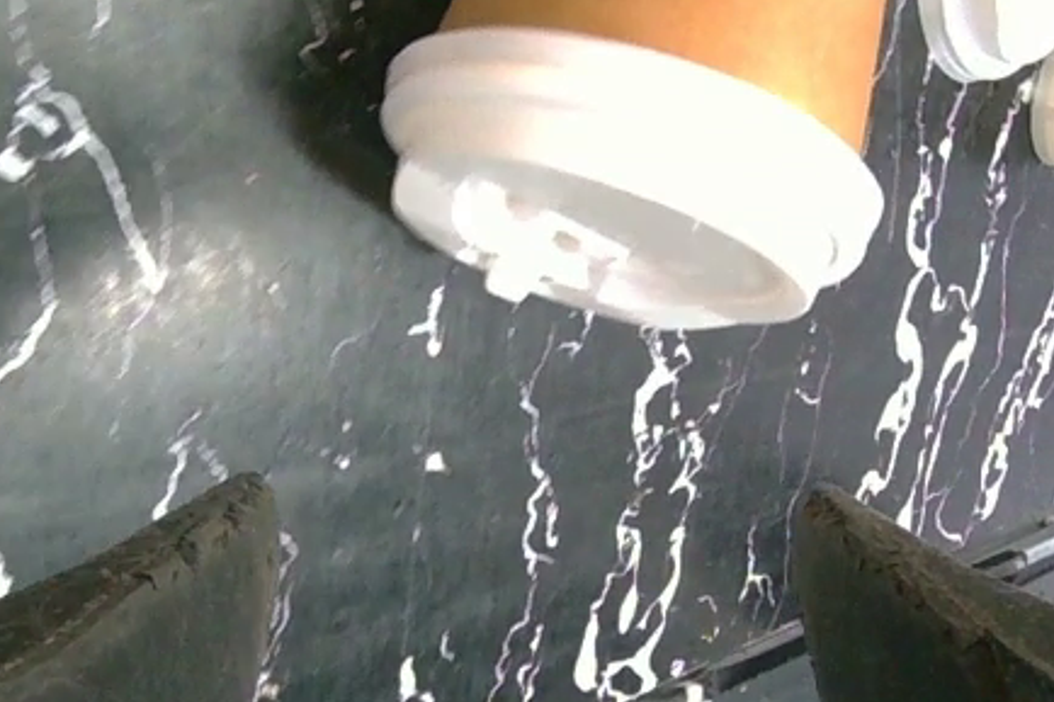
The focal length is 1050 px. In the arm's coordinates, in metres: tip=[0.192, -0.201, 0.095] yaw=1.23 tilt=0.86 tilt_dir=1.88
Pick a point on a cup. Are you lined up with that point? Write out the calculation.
Cup: at (630, 100)
Where the gripper would land, going straight down: (254, 347)
Offset right in the image ≈ 0.026 m
Offset up in the image ≈ 0.053 m
Image right, in the arm's axes = (cos(yaw), sin(yaw)) = (cos(1.23), sin(1.23)) = (0.334, 0.942)
Image up, in the arm's axes = (-sin(yaw), cos(yaw)) = (-0.942, 0.334)
Move = offset right · image right + offset up · image up = 0.026 · (0.334, 0.942) + 0.053 · (-0.942, 0.334) = (-0.041, 0.042) m
Goal = tip + move = (0.192, -0.201) + (-0.041, 0.042) = (0.151, -0.159) m
Length of the move = √((-0.041)² + 0.042²) = 0.059 m
Lined up (within 0.02 m)? 0.059 ≥ 0.02, so no
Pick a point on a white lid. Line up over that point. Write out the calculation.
White lid: at (642, 190)
Where the gripper would land, going straight down: (254, 347)
Offset right in the image ≈ 0.026 m
Offset up in the image ≈ 0.040 m
Image right, in the arm's axes = (cos(yaw), sin(yaw)) = (cos(1.23), sin(1.23)) = (0.334, 0.942)
Image up, in the arm's axes = (-sin(yaw), cos(yaw)) = (-0.942, 0.334)
Move = offset right · image right + offset up · image up = 0.026 · (0.334, 0.942) + 0.040 · (-0.942, 0.334) = (-0.029, 0.038) m
Goal = tip + move = (0.192, -0.201) + (-0.029, 0.038) = (0.163, -0.163) m
Length of the move = √((-0.029)² + 0.038²) = 0.048 m
Lined up before moving (within 0.02 m)? 0.048 ≥ 0.02, so no
